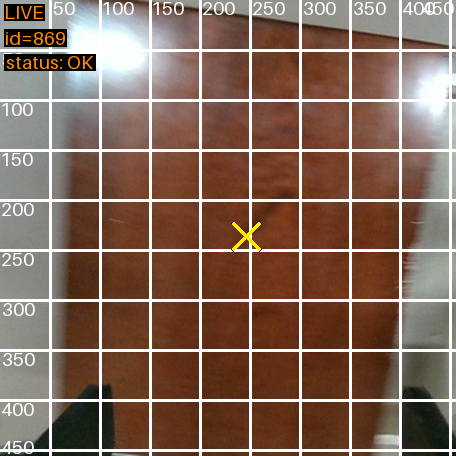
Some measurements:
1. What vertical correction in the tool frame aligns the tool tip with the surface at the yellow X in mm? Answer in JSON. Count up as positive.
{"up_mm": 39}
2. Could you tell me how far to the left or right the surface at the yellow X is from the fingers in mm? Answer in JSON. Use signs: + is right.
{"right_mm": -20}
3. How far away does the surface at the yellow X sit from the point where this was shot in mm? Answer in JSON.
{"answer_mm": 356}
